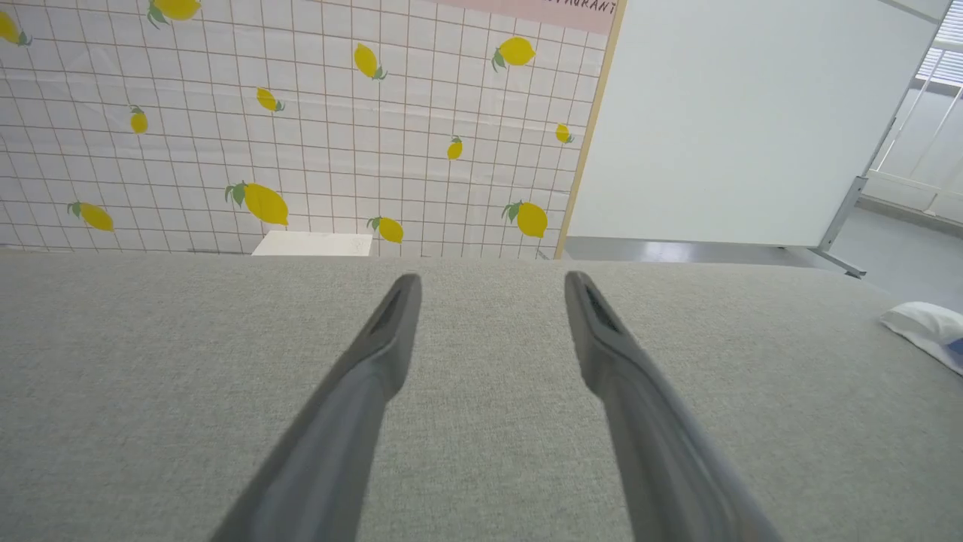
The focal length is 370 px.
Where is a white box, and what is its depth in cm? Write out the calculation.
Position in the image: (311, 244)
Endpoints: (259, 243), (372, 243)
Span in pixels = 372 - 259 = 113 px
Physical span: about 23.2 cm
Distance = focal length * physical span / span in pixels = 370 * 23.2 / 113 = 76.0 cm
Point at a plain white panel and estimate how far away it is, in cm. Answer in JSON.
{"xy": [737, 113], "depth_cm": 104.0}
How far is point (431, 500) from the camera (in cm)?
15.6
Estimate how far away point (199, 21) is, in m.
0.60
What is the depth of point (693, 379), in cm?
24.2
